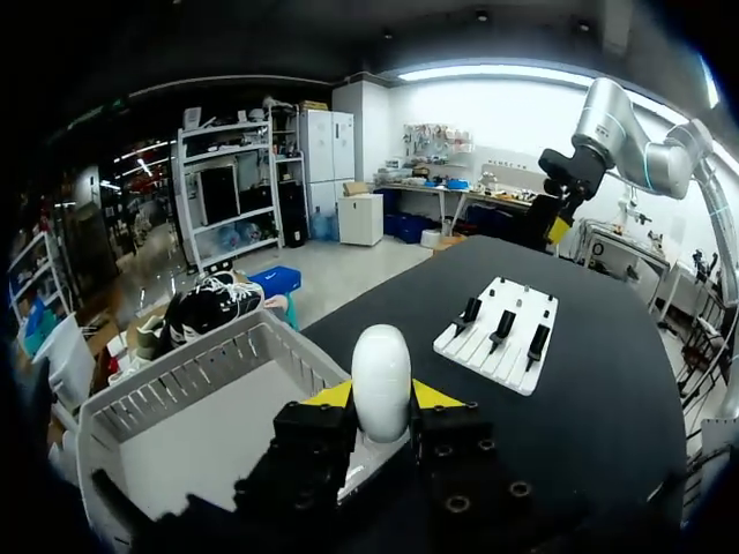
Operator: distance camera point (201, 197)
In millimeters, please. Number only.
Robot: 1983
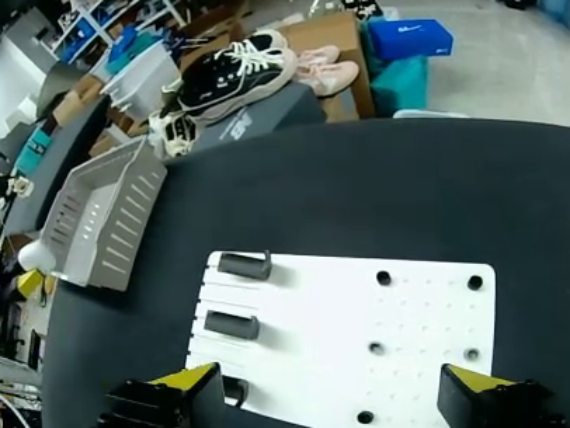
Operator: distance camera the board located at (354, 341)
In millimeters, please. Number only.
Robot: 228
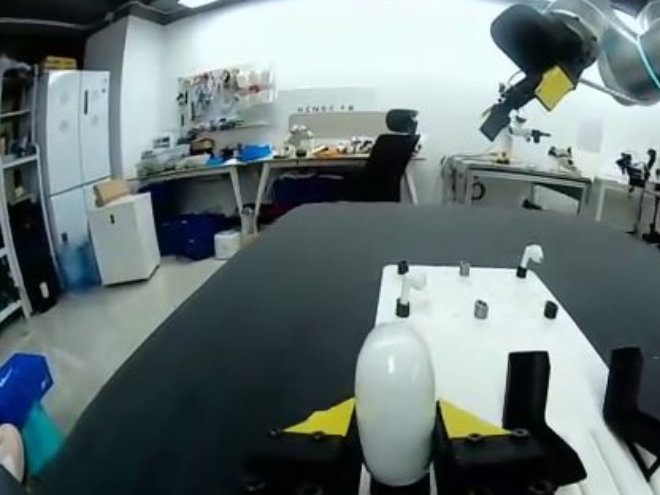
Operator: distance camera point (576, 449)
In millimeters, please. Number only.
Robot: 104
